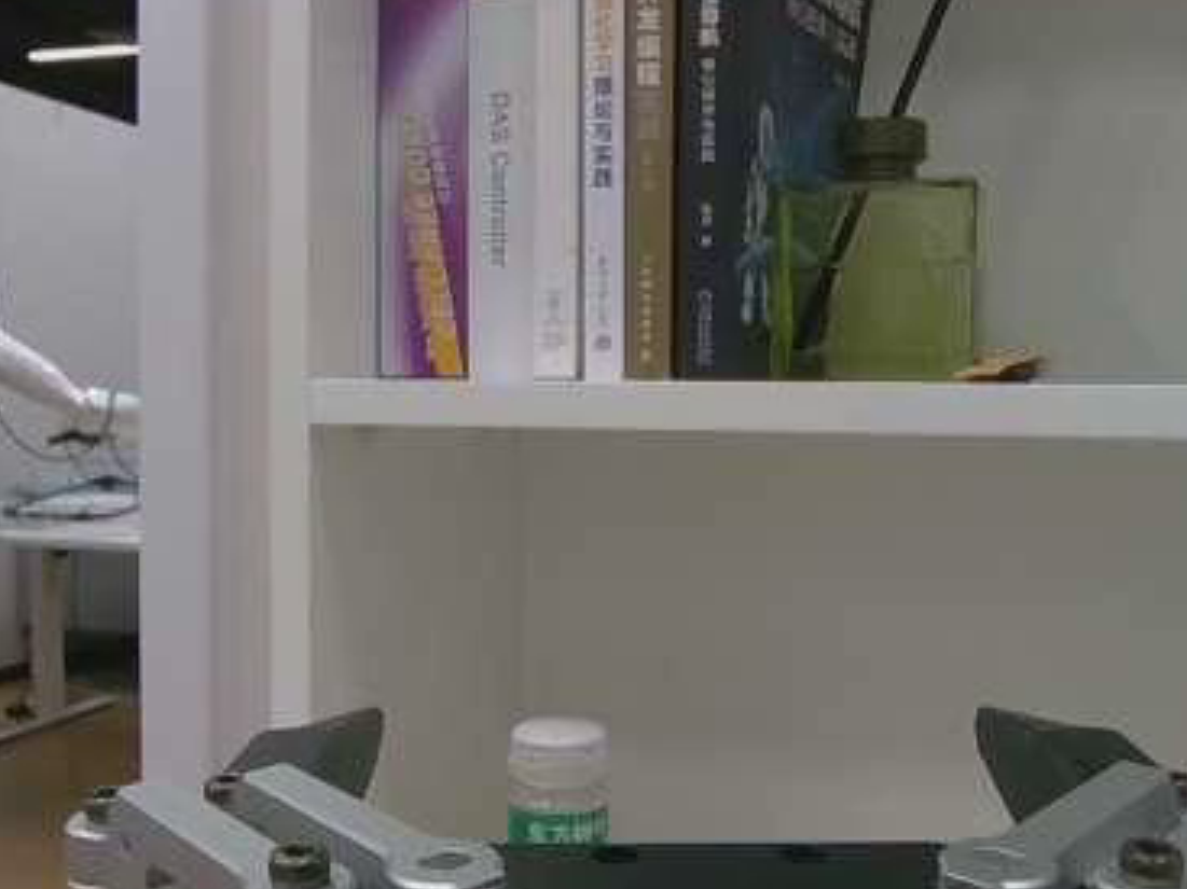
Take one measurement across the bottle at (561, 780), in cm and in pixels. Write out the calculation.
Real span ~ 3.9 cm
Edges: (509, 780), (606, 780)
Span in the image = 606 - 509 = 97 px
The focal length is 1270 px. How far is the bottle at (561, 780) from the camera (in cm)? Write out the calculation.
Depth = focal length * real span / span in the image = 1270 * 3.9 / 97 = 51.1 cm
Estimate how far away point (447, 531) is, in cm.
63.7
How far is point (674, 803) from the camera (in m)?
0.715
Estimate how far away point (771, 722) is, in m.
0.697
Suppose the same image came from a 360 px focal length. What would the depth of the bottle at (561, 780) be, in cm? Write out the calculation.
Depth = focal length * real span / span in the image = 360 * 3.9 / 97 = 14.5 cm
